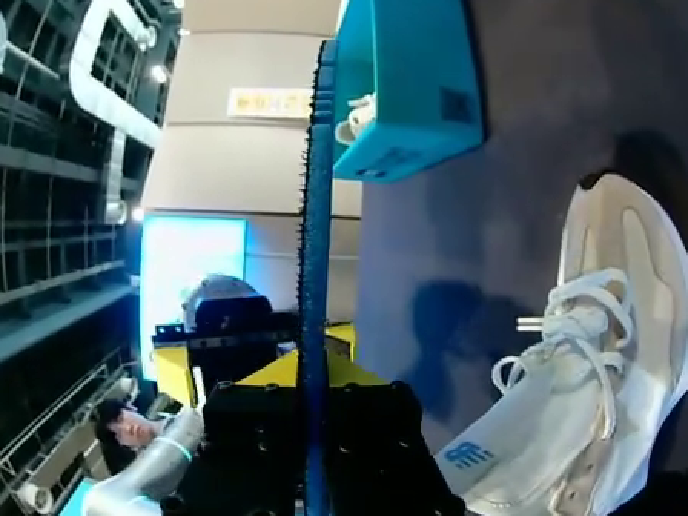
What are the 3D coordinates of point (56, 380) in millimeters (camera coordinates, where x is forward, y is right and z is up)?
(3617, -4854, -2281)

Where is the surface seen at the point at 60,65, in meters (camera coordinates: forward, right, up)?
(2.590, -3.953, 2.670)

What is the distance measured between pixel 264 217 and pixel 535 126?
5.744 ft

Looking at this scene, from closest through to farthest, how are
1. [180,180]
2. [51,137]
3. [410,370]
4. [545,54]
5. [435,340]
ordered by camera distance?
[545,54]
[435,340]
[410,370]
[180,180]
[51,137]

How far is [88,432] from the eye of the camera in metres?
4.024

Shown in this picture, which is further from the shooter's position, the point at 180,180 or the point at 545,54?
the point at 180,180

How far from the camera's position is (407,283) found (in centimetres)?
58.6

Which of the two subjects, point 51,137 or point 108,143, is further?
point 108,143

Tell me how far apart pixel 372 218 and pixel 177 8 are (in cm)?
636.4

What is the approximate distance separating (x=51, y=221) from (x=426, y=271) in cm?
595.0

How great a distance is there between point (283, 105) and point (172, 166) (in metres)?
0.865

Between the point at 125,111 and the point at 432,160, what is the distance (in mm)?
5981

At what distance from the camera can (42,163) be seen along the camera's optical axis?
10.417 feet

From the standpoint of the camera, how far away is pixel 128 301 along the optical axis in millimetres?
5766

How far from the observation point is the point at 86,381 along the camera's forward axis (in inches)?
178.33

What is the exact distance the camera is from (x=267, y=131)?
6.613ft

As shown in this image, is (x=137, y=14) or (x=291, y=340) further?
(x=137, y=14)

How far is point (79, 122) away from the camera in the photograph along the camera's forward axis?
3.845m

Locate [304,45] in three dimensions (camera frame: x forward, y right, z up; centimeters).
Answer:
(205.0, -26.5, 160.2)

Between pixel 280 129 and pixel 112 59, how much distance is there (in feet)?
16.066

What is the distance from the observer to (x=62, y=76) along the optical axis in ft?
8.734

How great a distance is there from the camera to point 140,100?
4956mm

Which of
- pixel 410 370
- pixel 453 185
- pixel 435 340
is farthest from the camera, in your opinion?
pixel 410 370
